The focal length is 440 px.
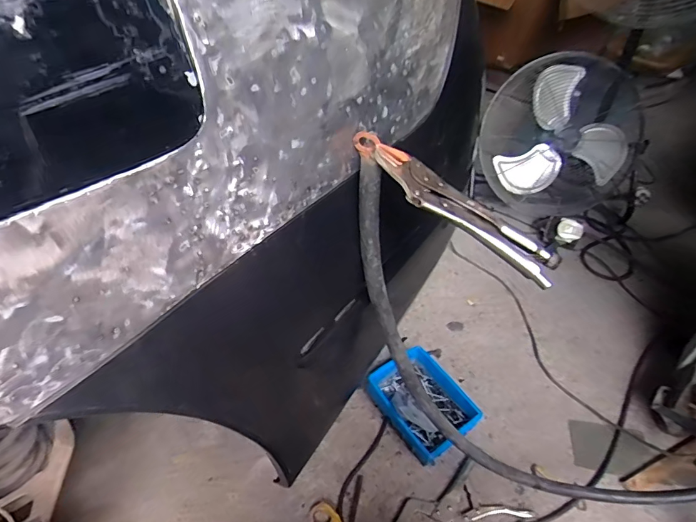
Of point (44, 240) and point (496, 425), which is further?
point (496, 425)

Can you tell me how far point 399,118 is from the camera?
50.1 centimetres

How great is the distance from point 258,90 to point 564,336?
124.3 cm

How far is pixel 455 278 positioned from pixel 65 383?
1.295 m

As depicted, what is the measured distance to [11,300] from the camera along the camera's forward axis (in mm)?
234

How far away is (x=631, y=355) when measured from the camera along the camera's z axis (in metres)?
1.232

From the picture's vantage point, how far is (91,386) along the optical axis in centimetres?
28.3

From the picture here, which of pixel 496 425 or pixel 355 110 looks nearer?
pixel 355 110

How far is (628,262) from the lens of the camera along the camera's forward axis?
151.9 cm

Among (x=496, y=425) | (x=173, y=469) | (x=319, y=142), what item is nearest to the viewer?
(x=319, y=142)

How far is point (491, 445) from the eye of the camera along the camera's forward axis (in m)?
1.015

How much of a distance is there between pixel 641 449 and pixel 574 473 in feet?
0.572

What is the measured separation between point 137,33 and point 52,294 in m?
0.159

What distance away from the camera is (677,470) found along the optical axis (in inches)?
38.24

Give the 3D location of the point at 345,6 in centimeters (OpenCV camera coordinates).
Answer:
(-0.2, -22.5, 38.8)

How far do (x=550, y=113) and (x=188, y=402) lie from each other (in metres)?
1.628

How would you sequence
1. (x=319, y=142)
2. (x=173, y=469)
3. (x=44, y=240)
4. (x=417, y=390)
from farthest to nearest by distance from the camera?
(x=173, y=469) → (x=417, y=390) → (x=319, y=142) → (x=44, y=240)

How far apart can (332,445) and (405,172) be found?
0.794 m

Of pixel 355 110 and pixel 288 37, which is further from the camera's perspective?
pixel 355 110

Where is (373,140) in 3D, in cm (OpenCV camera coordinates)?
(2.5, -12.0, 43.5)

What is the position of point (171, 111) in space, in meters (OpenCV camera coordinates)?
(-0.112, -0.095, 0.279)

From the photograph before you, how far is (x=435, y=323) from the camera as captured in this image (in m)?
1.302

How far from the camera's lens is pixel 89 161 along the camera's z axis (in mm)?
249
